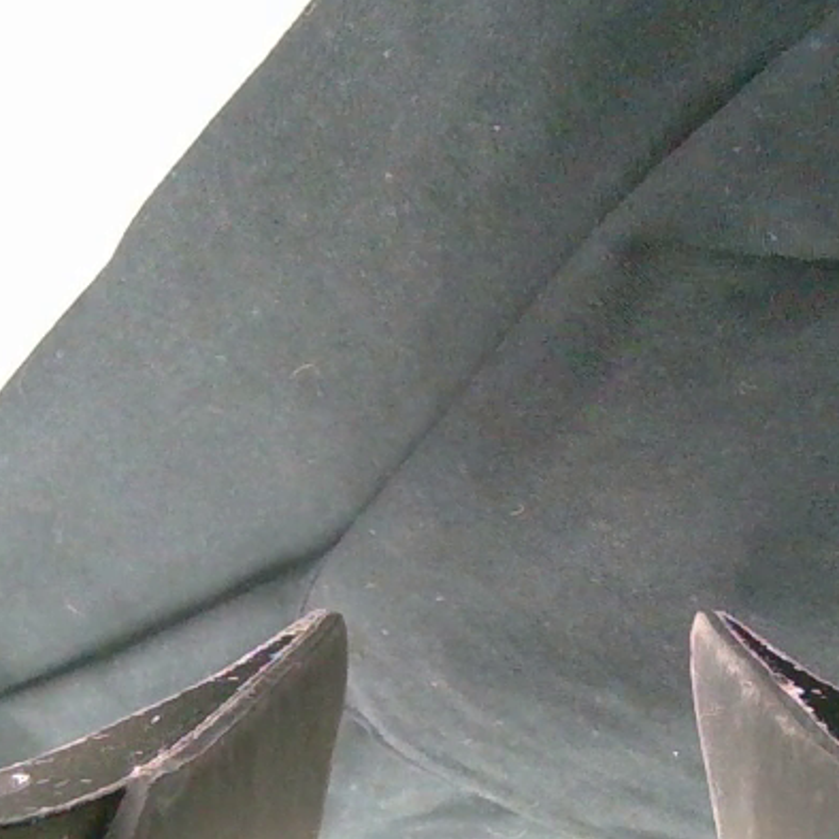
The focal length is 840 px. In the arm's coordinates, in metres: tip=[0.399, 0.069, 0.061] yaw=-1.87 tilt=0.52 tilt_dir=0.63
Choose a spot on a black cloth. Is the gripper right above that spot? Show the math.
Black cloth: pixel (550, 326)
Where the gripper would land: (586, 532)
Offset right in the image ≈ -0.009 m
Offset up in the image ≈ 0.044 m
Image right, in the arm's axes = (cos(yaw), sin(yaw)) = (cos(-1.87), sin(-1.87)) = (-0.295, -0.956)
Image up, in the arm's axes = (-sin(yaw), cos(yaw)) = (0.956, -0.295)
Move = offset right · image right + offset up · image up = -0.009 · (-0.295, -0.956) + 0.044 · (0.956, -0.295) = (0.045, -0.004) m
Goal = tip + move = (0.399, 0.069) + (0.045, -0.004) = (0.444, 0.065) m
Length of the move = √(0.045² + (-0.004)²) = 0.045 m
Lined up (within 0.02 m)? 0.045 ≥ 0.02, so no
